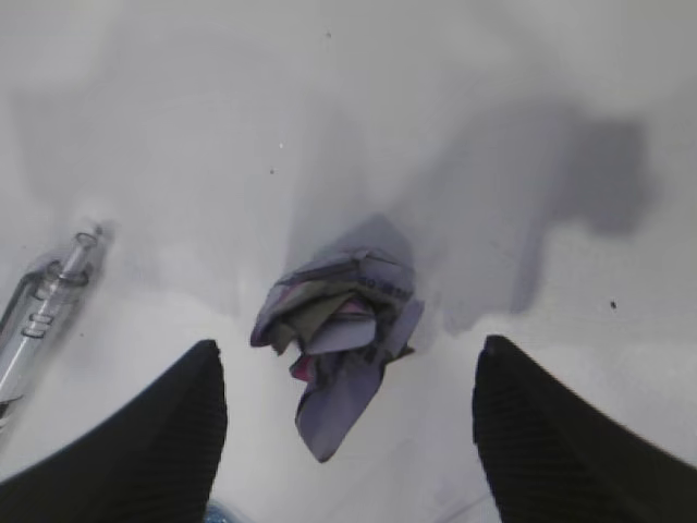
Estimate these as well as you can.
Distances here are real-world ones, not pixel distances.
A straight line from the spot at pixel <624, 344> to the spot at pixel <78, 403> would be 15.3 centimetres long.
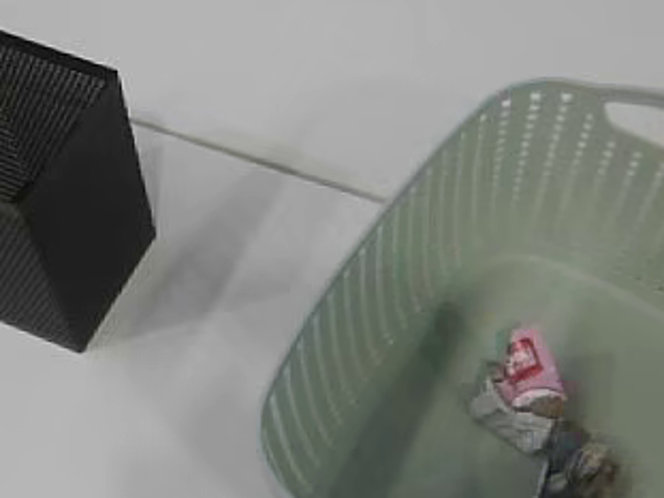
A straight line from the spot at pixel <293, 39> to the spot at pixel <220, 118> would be 6.4 centimetres long.
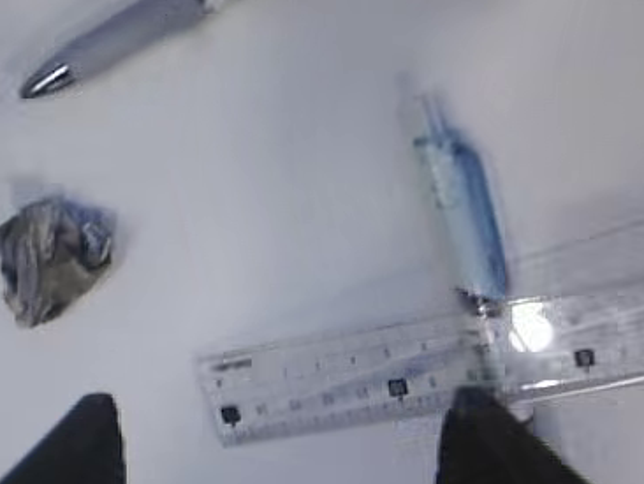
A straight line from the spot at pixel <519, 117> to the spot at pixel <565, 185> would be 2.3 centimetres long.
